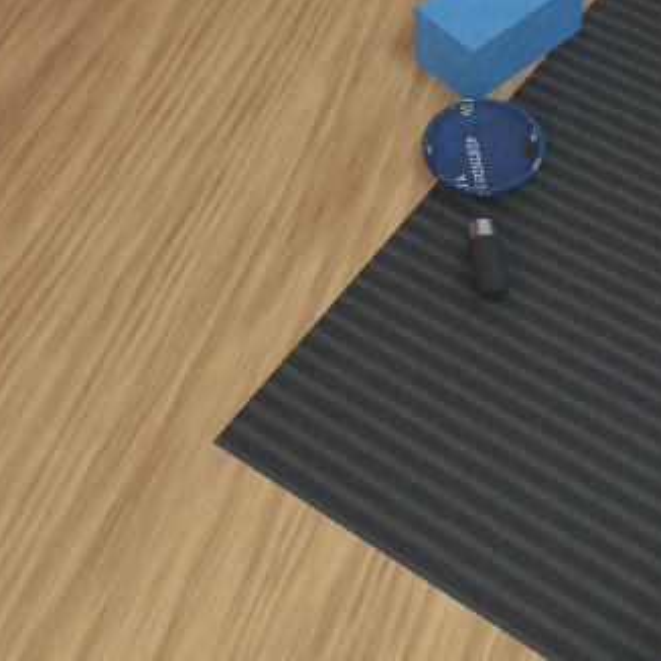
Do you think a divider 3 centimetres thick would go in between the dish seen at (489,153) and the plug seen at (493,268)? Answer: No
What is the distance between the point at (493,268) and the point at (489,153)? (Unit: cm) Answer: 9 centimetres
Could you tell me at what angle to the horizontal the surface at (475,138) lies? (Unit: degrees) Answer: 0°
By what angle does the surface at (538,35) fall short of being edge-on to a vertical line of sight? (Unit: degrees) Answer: 0°
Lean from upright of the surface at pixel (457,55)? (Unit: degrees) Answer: 1°
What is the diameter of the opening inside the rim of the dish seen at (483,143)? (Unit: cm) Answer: 6 centimetres
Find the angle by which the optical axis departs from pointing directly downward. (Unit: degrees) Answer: 33°
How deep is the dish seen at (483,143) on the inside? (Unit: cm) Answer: 1 centimetre
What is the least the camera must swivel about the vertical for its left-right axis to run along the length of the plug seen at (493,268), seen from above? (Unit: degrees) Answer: 85°
